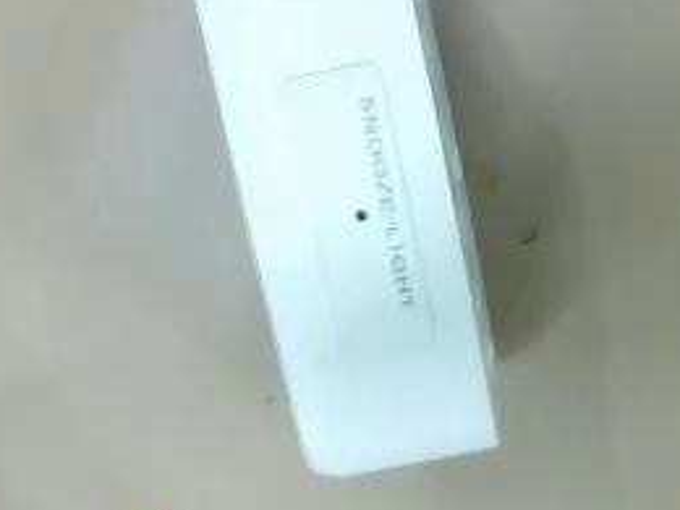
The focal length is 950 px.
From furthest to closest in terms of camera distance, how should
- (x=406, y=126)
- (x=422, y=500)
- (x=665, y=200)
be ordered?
1. (x=422, y=500)
2. (x=665, y=200)
3. (x=406, y=126)

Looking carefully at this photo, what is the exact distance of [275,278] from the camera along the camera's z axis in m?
0.212

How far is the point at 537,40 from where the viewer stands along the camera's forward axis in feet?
0.833

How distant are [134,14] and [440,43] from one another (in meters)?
0.091

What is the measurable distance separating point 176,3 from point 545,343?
148 millimetres

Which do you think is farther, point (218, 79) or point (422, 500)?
point (422, 500)

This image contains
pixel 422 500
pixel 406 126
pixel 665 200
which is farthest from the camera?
pixel 422 500

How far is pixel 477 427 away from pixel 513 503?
89 millimetres

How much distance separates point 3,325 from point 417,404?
16.2cm

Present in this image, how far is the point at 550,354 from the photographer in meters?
0.277

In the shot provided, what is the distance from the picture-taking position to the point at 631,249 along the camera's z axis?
26.5 centimetres

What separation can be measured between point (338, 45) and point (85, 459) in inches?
7.42

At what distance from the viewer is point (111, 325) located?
301mm

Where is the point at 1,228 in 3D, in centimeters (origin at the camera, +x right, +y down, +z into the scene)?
(-11.2, -0.9, 29.9)

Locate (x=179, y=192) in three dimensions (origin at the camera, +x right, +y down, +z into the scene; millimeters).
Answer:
(-49, -19, 284)

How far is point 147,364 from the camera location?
302 millimetres

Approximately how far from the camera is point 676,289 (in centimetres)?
26.5

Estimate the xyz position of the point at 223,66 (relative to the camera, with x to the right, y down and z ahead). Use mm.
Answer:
(-25, -41, 202)

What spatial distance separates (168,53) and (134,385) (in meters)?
0.108

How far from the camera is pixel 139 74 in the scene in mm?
277

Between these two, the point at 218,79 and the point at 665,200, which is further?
the point at 665,200

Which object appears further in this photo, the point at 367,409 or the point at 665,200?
the point at 665,200

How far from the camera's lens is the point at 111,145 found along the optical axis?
11.20 inches
